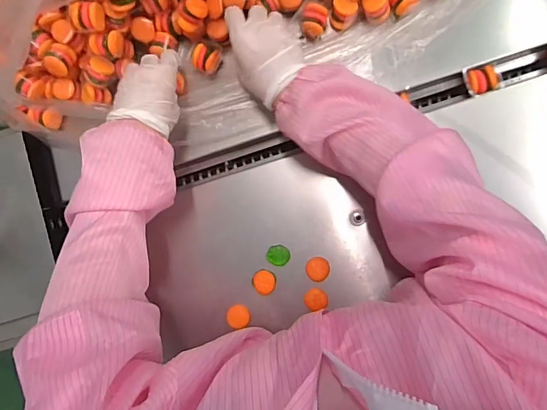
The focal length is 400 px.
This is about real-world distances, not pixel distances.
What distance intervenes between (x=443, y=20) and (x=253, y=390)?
1.474ft

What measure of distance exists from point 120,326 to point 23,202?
32.0cm

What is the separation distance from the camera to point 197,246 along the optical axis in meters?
0.518

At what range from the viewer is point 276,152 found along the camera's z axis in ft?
1.769

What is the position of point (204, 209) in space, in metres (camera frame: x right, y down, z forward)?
(-0.088, 0.006, 0.514)

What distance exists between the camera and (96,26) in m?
0.452

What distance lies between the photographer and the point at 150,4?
480 millimetres

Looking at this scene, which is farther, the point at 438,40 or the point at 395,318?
the point at 438,40

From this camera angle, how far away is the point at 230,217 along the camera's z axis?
513 millimetres

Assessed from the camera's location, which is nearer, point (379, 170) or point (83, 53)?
point (379, 170)

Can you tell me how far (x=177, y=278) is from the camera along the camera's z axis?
51.5 centimetres

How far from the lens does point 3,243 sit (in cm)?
55.5

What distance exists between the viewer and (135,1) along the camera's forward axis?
46.1cm

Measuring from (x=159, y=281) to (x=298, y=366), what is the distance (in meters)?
0.282

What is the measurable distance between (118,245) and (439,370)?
298mm

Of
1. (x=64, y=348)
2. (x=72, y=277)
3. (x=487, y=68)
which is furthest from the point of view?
(x=487, y=68)

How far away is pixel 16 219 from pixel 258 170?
13.74 inches

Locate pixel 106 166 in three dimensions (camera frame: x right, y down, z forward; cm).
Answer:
(-16.3, -3.7, 39.1)

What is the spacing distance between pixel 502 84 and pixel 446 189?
0.708ft

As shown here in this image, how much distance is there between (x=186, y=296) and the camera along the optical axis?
1.684 ft

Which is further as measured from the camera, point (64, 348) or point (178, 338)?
point (178, 338)

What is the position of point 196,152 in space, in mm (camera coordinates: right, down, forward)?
(-97, -66, 503)

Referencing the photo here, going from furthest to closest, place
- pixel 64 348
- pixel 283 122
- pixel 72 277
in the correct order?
1. pixel 283 122
2. pixel 72 277
3. pixel 64 348
